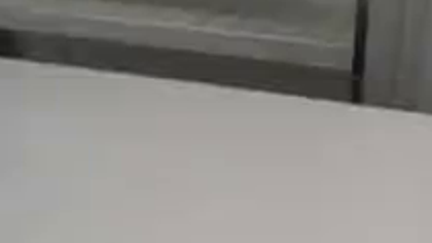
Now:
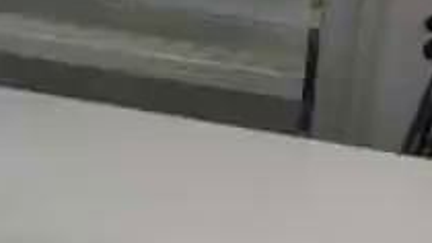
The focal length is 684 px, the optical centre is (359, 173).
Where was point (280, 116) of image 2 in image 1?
[330, 88]
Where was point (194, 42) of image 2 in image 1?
[240, 15]
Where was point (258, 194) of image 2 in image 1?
[315, 168]
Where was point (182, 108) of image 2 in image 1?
[230, 83]
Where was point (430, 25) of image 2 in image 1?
out of view
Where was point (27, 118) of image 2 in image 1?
[80, 98]
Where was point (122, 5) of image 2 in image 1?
out of view
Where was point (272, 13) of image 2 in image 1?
out of view
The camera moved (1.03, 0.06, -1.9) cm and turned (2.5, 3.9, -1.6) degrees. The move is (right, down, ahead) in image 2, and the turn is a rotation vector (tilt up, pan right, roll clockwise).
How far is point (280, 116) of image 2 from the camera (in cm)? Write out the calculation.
Match in image 1: (330, 88)
Lens distortion: small
With the camera's turn undone = (330, 88) rotated by (-2.5, -3.9, 1.6) degrees = (285, 116)
Disparity in x = 285 - 280 = 5 px, too small to triangulate
Depth by eye ≈ 147.8 cm
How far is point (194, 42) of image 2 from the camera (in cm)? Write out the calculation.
Match in image 1: (240, 15)
Lens distortion: small
With the camera's turn undone = (240, 15) rotated by (-2.5, -3.9, 1.6) degrees = (197, 40)
Disparity in x = 197 - 194 = 3 px, too small to triangulate
Depth by eye ≈ 127.9 cm
